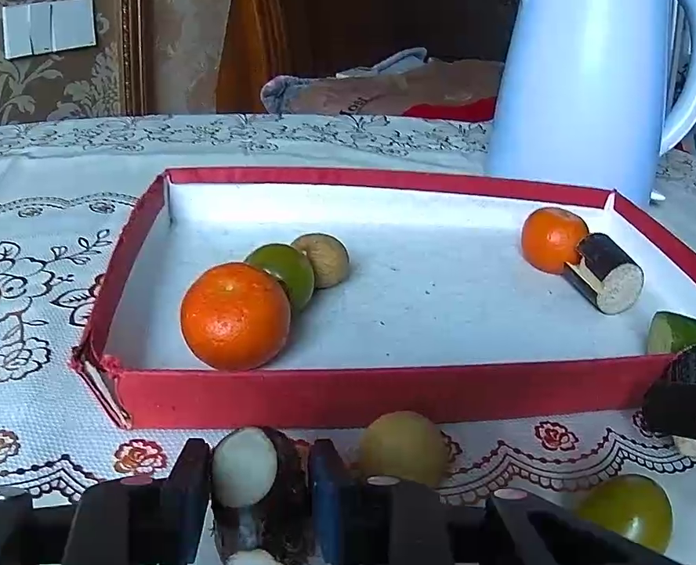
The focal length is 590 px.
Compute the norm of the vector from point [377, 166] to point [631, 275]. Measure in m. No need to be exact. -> 0.26 m.
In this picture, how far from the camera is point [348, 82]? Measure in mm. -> 1226 mm.
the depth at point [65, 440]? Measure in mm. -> 187 mm.
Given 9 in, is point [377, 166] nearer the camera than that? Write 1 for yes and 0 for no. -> 0
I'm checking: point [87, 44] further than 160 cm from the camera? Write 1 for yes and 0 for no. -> 0
